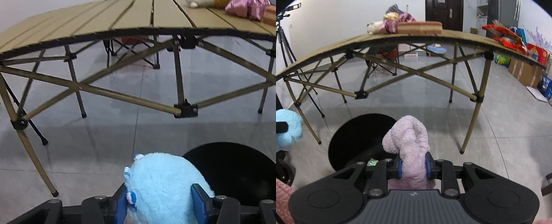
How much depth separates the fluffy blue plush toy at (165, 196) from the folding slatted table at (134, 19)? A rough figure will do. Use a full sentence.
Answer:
The folding slatted table at (134, 19) is more remote from the camera than the fluffy blue plush toy at (165, 196) by 205 mm.
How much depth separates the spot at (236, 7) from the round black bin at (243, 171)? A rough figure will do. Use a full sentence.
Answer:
The round black bin at (243, 171) is more remote from the camera than the spot at (236, 7) by 69 mm.
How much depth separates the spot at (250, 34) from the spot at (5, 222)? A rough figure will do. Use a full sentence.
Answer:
The spot at (5, 222) is more remote from the camera than the spot at (250, 34) by 295 mm.
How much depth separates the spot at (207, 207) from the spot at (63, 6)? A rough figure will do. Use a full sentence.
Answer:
The spot at (63, 6) is more remote from the camera than the spot at (207, 207) by 1672 mm.
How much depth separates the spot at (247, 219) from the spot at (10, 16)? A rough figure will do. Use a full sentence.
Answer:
The spot at (10, 16) is more remote from the camera than the spot at (247, 219) by 1706 mm.
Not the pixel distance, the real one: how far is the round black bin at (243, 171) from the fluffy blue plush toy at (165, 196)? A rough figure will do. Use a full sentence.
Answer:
The 3D distance between the round black bin at (243, 171) and the fluffy blue plush toy at (165, 196) comes to 343 mm.
